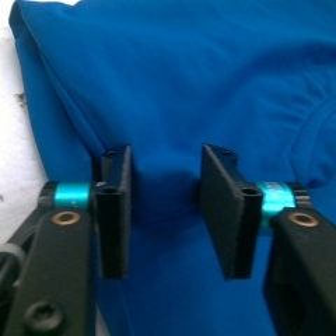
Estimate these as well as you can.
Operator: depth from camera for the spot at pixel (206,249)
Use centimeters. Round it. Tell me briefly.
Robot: The z-distance from the camera to the spot at pixel (206,249) is 10 centimeters.
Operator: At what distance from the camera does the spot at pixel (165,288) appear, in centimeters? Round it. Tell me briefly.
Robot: The spot at pixel (165,288) has a depth from the camera of 9 centimeters.
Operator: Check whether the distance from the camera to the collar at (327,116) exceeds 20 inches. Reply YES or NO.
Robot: NO
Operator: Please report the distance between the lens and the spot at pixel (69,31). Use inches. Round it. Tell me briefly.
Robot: The depth of the spot at pixel (69,31) is 4 inches.
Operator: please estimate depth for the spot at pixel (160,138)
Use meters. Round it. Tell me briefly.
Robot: From the viewpoint of this photo, the spot at pixel (160,138) is 0.11 meters away.
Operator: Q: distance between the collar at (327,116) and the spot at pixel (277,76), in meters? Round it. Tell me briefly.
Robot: The straight-line distance between the collar at (327,116) and the spot at pixel (277,76) is 0.03 meters.
